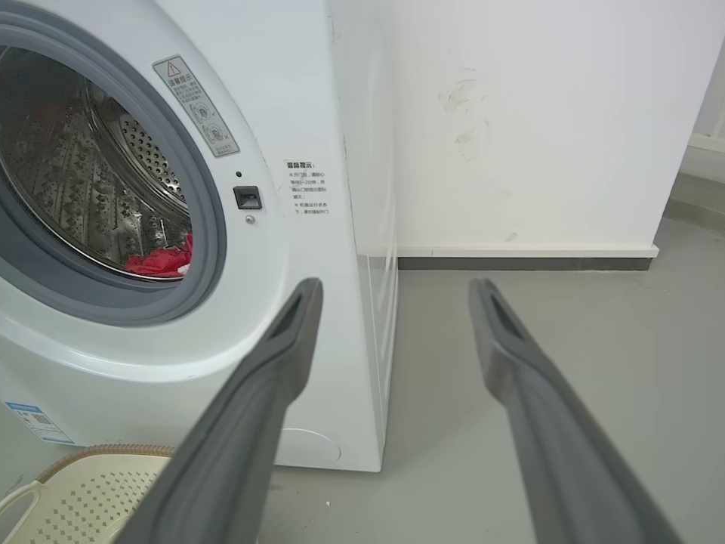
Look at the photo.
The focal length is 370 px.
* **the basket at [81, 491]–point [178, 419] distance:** 15.8cm
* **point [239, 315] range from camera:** 44.4cm
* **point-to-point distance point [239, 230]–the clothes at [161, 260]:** 25.5cm
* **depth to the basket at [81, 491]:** 53.4cm
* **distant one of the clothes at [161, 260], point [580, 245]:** point [580, 245]
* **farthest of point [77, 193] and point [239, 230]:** point [77, 193]
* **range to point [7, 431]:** 72.3cm
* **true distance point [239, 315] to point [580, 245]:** 87.0cm
